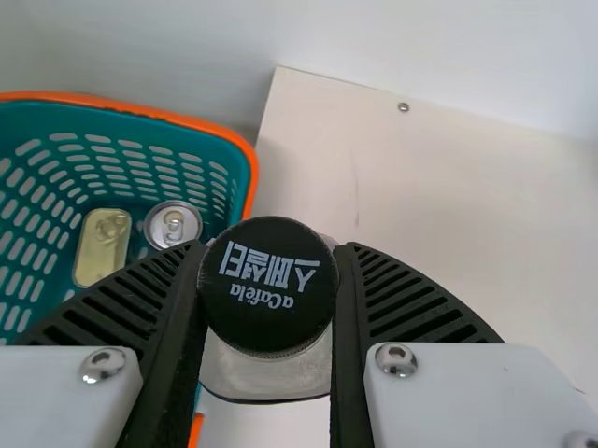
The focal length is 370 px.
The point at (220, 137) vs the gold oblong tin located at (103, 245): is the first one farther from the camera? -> No
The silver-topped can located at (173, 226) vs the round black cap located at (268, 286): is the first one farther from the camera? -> Yes
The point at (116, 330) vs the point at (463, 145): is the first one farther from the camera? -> No
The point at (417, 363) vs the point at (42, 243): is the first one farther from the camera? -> No
